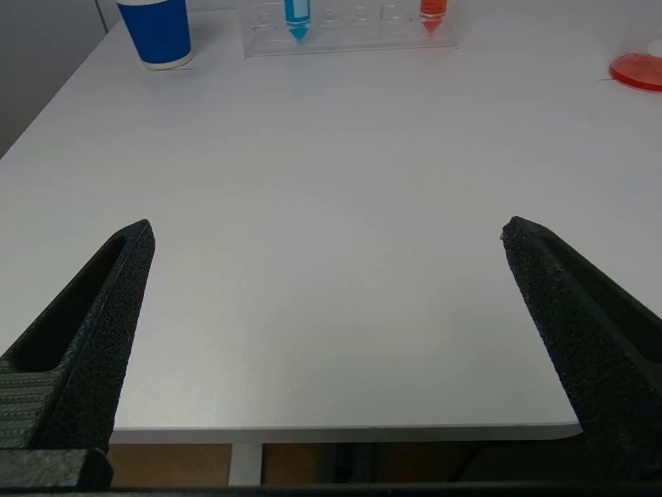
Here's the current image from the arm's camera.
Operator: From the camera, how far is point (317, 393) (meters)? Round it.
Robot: 0.23 m from the camera.
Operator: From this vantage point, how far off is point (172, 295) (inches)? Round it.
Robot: Somewhere near 11 in.
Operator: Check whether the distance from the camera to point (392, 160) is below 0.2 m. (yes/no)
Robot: no
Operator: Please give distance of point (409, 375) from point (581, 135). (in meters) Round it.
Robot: Around 0.28 m, point to point.
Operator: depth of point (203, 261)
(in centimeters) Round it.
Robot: Its depth is about 29 cm.
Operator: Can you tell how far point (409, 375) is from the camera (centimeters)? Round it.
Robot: About 24 cm.
